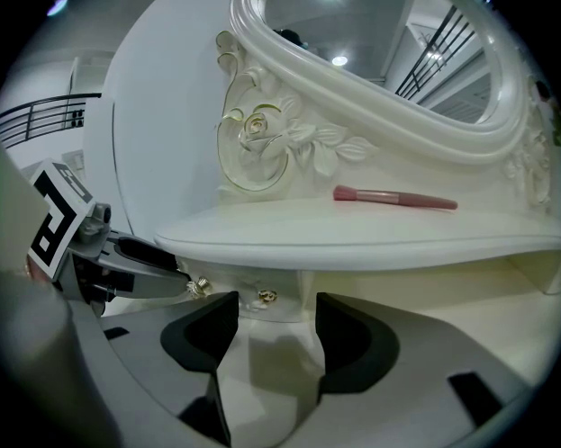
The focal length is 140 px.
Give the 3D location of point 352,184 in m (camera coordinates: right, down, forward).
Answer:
(0.085, -0.046, 0.147)

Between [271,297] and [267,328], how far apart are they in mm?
41

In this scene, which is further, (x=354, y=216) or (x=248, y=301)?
(x=248, y=301)

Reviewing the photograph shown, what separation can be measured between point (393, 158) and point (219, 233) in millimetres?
190

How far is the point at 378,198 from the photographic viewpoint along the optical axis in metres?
0.108

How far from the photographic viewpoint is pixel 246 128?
151 millimetres

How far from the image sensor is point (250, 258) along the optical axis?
0.212 feet

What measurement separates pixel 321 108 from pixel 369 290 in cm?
21.2

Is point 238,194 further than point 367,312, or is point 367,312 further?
point 238,194

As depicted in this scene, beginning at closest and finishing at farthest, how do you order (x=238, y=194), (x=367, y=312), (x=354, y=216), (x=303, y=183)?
(x=367, y=312)
(x=354, y=216)
(x=303, y=183)
(x=238, y=194)

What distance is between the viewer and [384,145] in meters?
0.116

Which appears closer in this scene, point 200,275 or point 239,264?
point 239,264

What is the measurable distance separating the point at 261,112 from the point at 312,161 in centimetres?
8.8

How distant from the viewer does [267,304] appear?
10.0 centimetres

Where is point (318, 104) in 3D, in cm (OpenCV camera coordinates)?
(4.4, -13.9, 12.6)

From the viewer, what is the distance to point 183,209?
0.342 m

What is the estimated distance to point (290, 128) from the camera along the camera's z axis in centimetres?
14.7

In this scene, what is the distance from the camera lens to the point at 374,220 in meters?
0.074

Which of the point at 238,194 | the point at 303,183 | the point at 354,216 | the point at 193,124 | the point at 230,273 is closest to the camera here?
the point at 354,216

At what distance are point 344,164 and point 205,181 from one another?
0.277m

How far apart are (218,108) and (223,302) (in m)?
0.318

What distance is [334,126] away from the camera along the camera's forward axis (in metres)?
0.132

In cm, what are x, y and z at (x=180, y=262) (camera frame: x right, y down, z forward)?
(-11.5, 4.4, 13.2)
